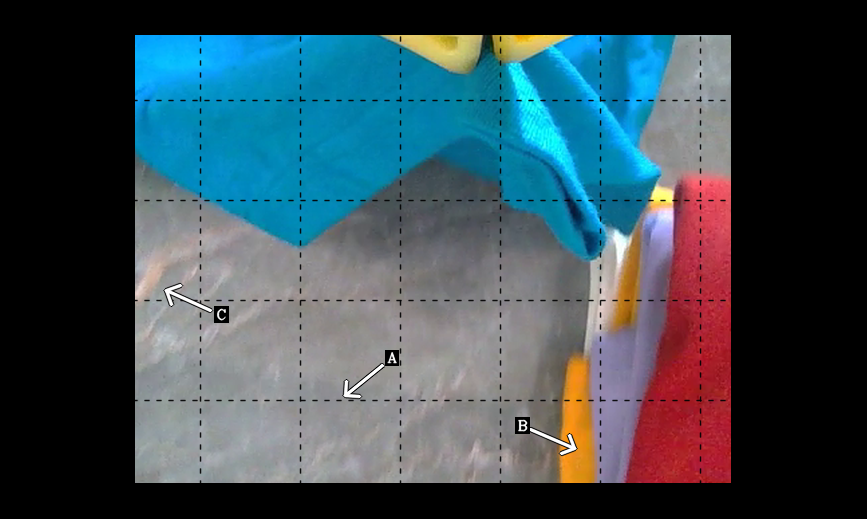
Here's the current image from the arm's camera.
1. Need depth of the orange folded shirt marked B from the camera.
Estimated at 8.0 inches.
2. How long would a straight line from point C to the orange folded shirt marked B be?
Just about 7.3 inches.
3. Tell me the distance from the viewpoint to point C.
9.5 inches, roughly.
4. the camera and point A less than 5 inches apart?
No
